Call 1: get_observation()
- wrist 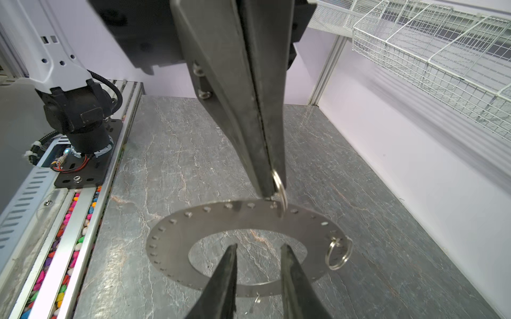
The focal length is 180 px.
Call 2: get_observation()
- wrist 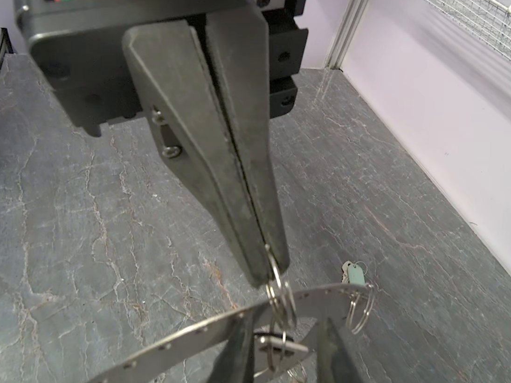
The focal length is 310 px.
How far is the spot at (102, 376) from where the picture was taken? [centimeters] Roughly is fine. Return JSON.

{"result_cm": 10}

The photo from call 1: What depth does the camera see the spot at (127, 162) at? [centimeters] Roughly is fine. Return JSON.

{"result_cm": 40}

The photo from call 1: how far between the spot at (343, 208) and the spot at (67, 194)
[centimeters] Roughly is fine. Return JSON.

{"result_cm": 58}

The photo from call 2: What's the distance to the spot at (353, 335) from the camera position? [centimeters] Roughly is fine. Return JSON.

{"result_cm": 38}

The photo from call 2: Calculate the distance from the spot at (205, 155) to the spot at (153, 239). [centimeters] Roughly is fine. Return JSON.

{"result_cm": 33}

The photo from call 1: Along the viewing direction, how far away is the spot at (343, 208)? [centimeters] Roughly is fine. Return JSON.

{"result_cm": 45}

